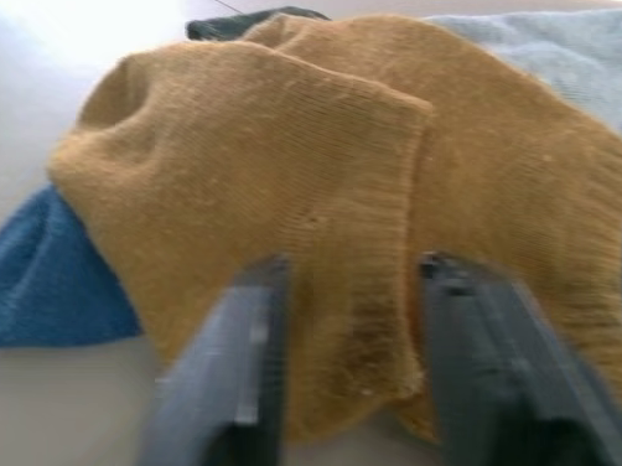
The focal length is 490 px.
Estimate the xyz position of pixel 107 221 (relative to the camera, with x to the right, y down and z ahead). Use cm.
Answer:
(-5.8, -0.3, 13.7)

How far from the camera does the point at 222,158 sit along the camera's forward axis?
13.0cm

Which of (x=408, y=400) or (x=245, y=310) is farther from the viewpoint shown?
(x=408, y=400)

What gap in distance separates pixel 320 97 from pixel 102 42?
21.9 cm

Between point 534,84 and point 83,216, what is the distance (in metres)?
0.134

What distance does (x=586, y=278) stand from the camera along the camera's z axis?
10.6 centimetres

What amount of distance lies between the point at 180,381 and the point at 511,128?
10.2cm

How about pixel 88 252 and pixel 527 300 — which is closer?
pixel 527 300

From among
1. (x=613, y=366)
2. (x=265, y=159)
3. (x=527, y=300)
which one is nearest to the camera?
(x=527, y=300)

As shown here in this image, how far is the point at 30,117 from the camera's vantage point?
234mm

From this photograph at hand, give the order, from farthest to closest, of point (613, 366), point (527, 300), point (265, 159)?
point (265, 159) → point (613, 366) → point (527, 300)

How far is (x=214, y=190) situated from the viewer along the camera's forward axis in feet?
0.416

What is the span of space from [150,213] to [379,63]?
3.12 inches

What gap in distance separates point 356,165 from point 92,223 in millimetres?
78

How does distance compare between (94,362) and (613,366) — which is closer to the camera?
(613,366)

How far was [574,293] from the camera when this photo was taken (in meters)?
0.105

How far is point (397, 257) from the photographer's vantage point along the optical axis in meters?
0.107

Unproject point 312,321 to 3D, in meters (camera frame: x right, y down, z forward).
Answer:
(0.000, 0.020, 0.110)

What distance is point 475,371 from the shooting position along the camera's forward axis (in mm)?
65

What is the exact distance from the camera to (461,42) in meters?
0.143

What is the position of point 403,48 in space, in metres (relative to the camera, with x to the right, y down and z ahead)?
(0.028, -0.056, 0.147)

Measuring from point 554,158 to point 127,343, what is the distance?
0.124 metres

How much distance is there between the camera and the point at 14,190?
0.196 m
